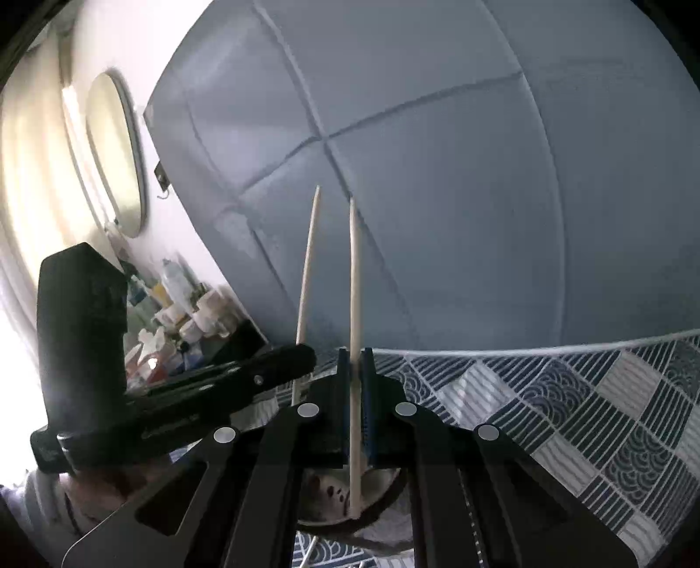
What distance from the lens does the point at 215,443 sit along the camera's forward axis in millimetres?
60

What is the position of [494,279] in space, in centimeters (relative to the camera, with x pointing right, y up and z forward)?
(15.7, 1.2, 26.1)

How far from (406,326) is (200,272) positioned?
0.517 meters

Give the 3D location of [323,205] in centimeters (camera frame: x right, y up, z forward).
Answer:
(-3.0, 10.1, 30.9)

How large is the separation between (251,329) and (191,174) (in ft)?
1.233

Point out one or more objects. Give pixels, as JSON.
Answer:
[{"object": "holder", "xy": [324, 490]}]

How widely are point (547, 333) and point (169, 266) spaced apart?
0.811m

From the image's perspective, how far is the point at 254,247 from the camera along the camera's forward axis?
1.406 feet

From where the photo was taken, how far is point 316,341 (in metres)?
0.506

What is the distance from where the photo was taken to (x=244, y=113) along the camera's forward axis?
0.902 ft

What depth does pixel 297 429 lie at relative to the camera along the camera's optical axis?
7.0cm

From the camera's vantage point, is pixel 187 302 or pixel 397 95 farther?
pixel 187 302

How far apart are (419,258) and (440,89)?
0.182 meters

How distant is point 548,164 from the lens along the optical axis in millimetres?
165

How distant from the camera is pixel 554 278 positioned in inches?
8.65

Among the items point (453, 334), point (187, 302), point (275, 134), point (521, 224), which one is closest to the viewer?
point (521, 224)

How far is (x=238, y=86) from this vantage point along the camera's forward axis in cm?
25.1
